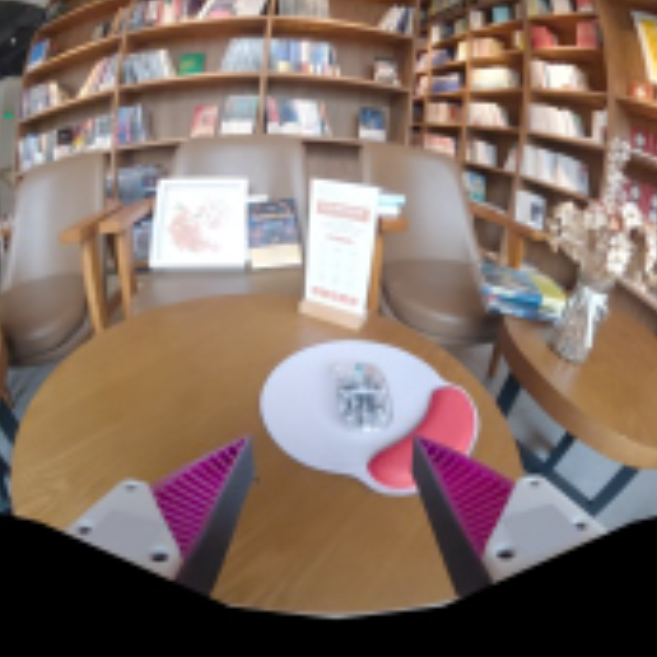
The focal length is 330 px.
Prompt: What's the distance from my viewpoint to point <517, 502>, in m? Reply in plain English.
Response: From the lens, point <517, 502> is about 0.085 m away.

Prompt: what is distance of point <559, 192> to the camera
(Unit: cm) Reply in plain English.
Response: The estimated depth of point <559, 192> from the camera is 191.9 cm.

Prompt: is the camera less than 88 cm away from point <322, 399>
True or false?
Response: True

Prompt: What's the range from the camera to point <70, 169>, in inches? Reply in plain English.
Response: The distance between the lens and point <70, 169> is 31.7 in.

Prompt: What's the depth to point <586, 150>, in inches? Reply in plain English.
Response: The camera sees point <586, 150> at a depth of 60.8 in.

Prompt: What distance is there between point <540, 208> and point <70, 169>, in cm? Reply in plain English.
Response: Measured point to point, point <540, 208> and point <70, 169> are 282.8 cm apart.

